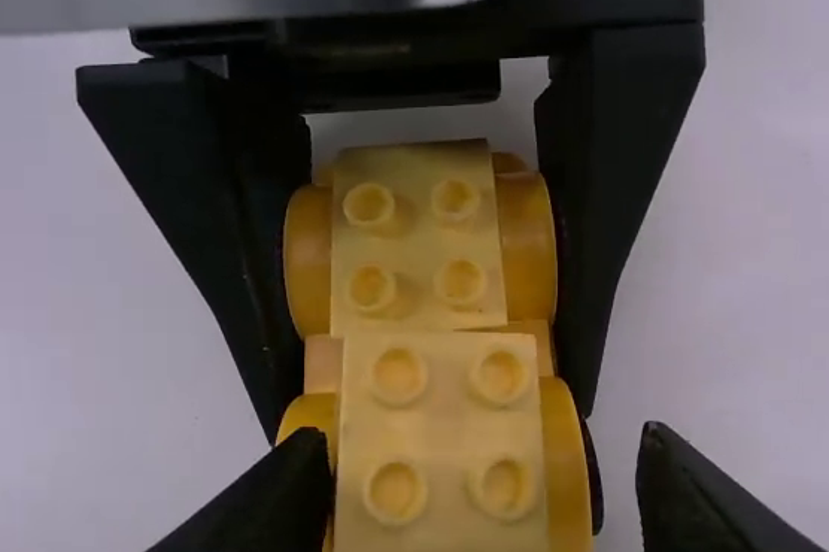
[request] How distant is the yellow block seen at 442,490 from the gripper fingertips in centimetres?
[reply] roughly 0.9 cm
